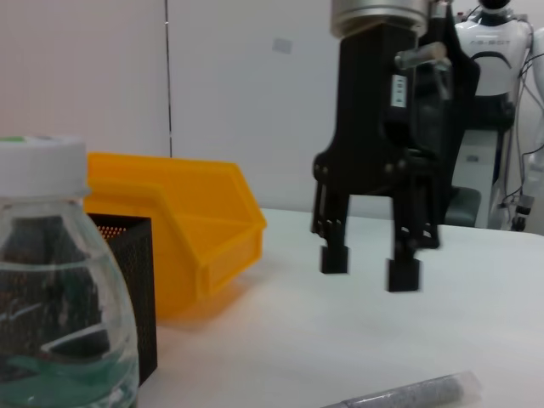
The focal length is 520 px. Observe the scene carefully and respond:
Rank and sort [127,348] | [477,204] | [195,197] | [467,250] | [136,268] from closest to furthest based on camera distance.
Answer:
[127,348]
[136,268]
[195,197]
[467,250]
[477,204]

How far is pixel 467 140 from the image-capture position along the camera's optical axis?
7.437ft

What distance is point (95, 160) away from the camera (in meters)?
0.57

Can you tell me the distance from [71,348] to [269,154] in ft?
2.26

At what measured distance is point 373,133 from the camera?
315 mm

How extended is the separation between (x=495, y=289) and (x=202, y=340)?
0.30 m

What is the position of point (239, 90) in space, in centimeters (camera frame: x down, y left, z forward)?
(-18.5, 4.3, 83.1)

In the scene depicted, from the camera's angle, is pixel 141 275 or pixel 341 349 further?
pixel 341 349

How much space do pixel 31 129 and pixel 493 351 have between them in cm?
52.6

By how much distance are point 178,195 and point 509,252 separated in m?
0.41

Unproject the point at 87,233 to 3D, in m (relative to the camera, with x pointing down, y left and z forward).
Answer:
(0.009, 0.061, 0.179)

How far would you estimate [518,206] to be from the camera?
2094 millimetres

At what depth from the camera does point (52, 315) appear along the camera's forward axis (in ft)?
0.55

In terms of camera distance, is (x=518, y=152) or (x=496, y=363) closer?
(x=496, y=363)

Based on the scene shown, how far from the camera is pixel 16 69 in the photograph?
1.885 ft

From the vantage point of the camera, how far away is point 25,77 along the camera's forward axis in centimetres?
58.6

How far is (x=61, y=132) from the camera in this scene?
0.65m

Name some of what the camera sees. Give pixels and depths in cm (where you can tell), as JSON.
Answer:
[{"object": "grey art knife", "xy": [409, 392], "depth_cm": 31.9}, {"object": "black mesh pen holder", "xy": [127, 280]}, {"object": "yellow trash can", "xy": [196, 229], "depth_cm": 53.2}, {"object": "bottle", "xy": [60, 297], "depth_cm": 16.8}]
